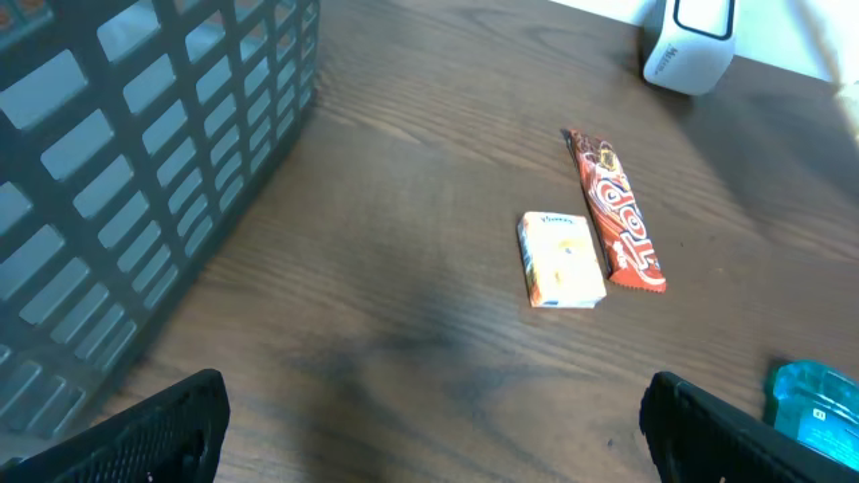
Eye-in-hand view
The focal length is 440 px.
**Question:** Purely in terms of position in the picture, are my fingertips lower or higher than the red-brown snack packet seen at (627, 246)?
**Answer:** lower

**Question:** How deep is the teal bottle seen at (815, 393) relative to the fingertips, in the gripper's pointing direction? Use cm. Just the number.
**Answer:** 15.9

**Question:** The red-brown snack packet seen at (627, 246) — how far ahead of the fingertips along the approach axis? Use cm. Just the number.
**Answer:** 25.0

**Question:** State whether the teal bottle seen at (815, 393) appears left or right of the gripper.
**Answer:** right

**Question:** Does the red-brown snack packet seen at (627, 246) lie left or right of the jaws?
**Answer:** right

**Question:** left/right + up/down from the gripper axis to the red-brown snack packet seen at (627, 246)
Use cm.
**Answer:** 16.1 right, 8.8 down

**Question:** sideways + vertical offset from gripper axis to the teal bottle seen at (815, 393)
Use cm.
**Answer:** 27.4 right, 16.0 down

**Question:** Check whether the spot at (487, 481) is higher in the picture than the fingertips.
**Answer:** no

